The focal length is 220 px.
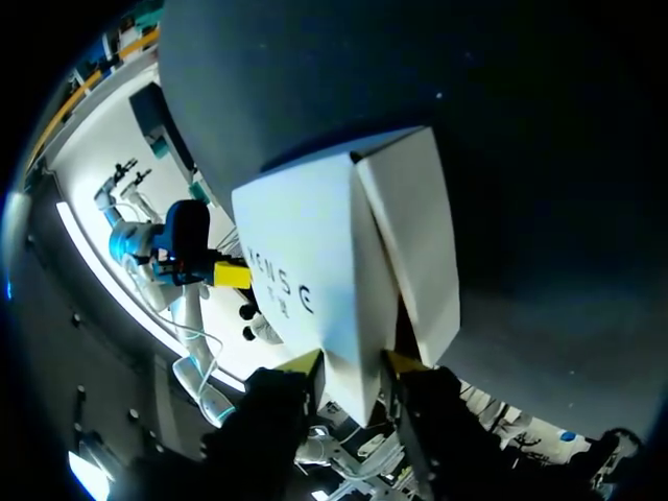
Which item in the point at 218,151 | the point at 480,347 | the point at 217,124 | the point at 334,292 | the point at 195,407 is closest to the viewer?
the point at 334,292

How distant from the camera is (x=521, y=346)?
0.340ft

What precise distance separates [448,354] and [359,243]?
0.182 meters

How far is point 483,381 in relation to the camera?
175 millimetres

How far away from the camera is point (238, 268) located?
206mm

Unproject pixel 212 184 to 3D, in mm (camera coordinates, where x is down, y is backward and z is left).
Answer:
(-235, -493, 383)

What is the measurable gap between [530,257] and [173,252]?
32.5cm

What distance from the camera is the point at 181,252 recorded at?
0.215 m

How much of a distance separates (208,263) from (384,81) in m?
0.247

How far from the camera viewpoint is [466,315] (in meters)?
0.132

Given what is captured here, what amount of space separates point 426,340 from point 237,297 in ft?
10.574

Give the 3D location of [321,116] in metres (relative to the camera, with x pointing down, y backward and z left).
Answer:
(-0.082, -0.098, 0.015)

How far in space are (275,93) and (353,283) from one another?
132 millimetres

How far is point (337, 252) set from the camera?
0.078 metres

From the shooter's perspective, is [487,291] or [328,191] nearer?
[328,191]

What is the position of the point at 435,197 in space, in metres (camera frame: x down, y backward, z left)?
(-0.028, -0.079, -0.034)

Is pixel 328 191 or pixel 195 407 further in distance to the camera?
pixel 195 407

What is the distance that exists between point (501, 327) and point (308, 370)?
116 mm

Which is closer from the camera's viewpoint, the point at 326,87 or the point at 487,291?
the point at 326,87

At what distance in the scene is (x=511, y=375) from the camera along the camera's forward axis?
13.0 centimetres

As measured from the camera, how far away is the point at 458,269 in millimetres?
110

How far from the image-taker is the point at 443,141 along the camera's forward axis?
0.221 ft

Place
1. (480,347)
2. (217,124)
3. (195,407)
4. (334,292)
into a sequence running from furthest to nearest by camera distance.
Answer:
(195,407) → (217,124) → (480,347) → (334,292)
